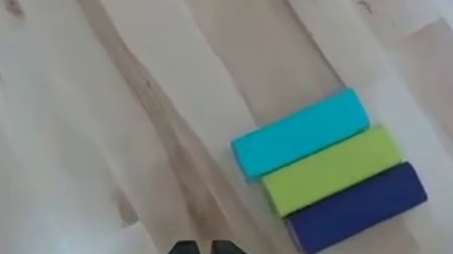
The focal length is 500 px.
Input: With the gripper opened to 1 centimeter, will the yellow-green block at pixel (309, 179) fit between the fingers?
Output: No.
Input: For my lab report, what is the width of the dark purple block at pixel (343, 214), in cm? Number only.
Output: 2.3
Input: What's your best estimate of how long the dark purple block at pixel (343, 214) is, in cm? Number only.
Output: 7.6
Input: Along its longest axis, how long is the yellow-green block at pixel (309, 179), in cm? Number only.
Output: 7.7
